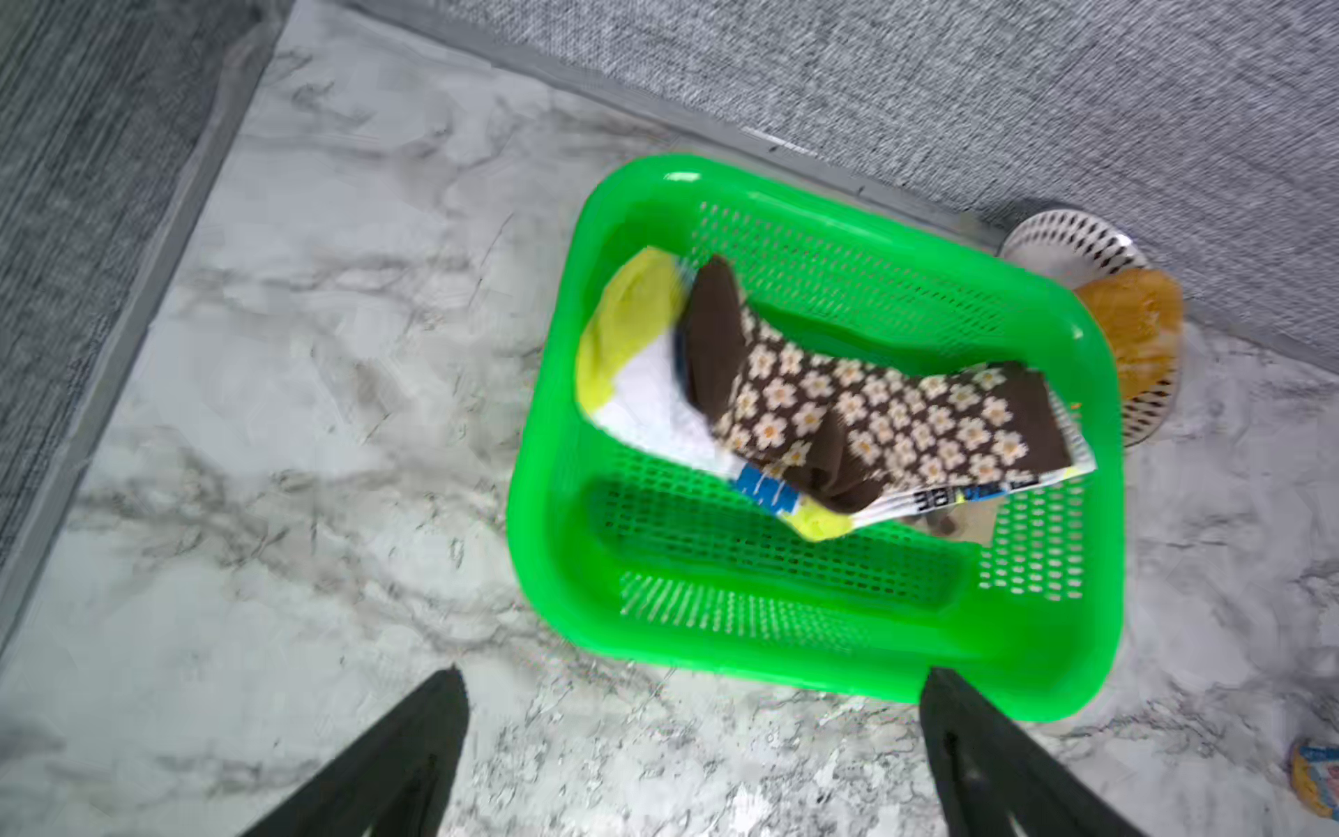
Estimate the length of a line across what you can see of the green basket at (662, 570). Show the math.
True span ≈ 26.5 cm
Edge pixels: (785, 683), (897, 224)
Span in the image = √((897 - 785)² + (683 - 224)²) = 472 px
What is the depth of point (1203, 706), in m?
0.411
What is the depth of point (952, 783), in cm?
8.3
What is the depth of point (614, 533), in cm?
32.0
